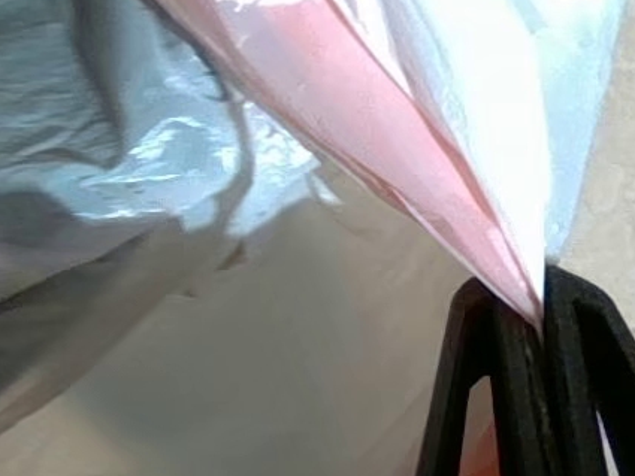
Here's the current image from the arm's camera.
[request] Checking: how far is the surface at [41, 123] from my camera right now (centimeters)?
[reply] 32.8 centimeters.
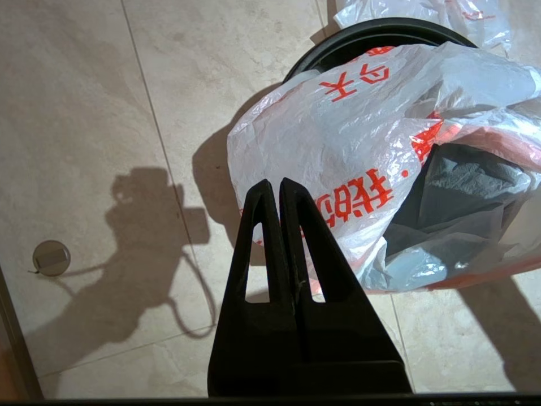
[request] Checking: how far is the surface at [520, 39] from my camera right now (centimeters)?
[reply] 66.6 centimeters.
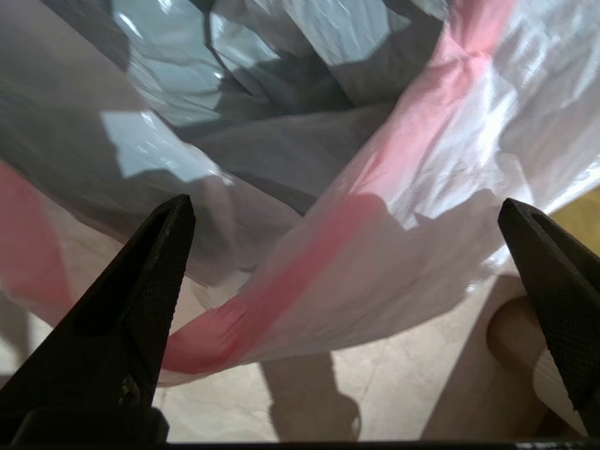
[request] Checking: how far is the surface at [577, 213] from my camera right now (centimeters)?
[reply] 53.6 centimeters.
